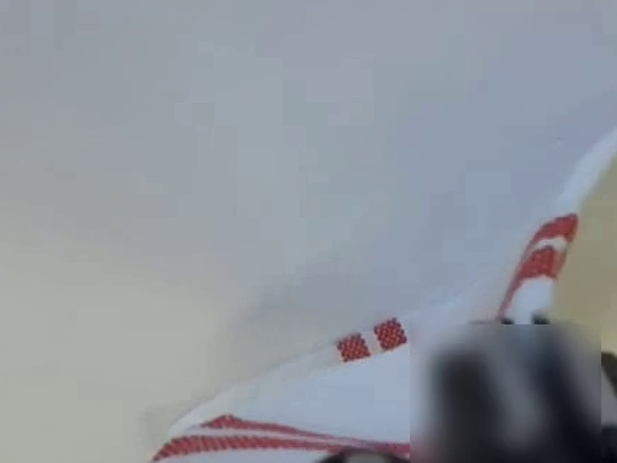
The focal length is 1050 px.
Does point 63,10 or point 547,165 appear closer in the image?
point 63,10

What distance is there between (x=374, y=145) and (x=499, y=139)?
1.75 inches

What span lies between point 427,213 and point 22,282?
137 mm

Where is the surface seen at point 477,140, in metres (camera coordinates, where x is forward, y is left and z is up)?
(0.356, -0.058, 0.031)

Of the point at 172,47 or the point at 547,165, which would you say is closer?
the point at 172,47

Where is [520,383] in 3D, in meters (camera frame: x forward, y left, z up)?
(0.146, -0.030, -0.021)

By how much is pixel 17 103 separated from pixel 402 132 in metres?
0.12

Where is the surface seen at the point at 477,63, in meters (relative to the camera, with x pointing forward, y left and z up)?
(0.346, -0.056, 0.055)

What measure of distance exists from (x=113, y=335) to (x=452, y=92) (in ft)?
0.46

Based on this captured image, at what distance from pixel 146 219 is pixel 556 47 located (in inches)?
5.78

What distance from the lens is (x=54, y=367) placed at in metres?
0.35

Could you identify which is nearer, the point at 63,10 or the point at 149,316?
the point at 63,10

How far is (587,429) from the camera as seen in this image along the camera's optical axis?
13.6 cm

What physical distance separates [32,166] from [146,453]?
11.4 centimetres

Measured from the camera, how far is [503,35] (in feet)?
1.13

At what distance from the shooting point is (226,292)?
13.98 inches

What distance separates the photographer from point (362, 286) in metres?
0.37

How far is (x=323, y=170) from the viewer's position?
0.35 meters

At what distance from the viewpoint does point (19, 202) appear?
0.33 m

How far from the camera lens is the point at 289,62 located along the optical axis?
330 mm

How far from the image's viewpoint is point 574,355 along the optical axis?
155mm
